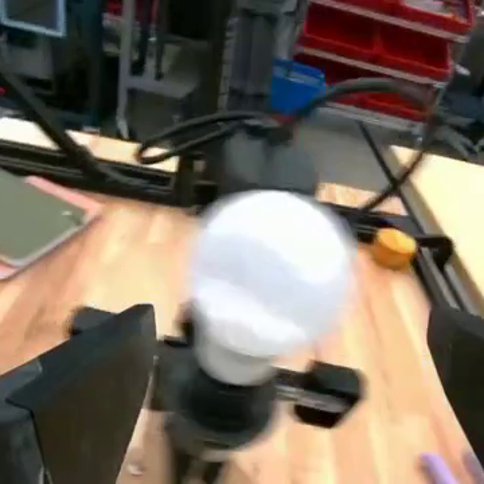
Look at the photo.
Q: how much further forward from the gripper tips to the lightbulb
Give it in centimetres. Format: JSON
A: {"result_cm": 2.5}
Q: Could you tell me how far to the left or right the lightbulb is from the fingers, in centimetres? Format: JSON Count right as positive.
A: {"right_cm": -0.5}
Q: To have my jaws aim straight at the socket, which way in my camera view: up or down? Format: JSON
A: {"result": "down"}
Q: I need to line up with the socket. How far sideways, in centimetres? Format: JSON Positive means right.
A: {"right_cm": -2.2}
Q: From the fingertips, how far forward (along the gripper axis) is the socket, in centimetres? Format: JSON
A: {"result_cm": 5.1}
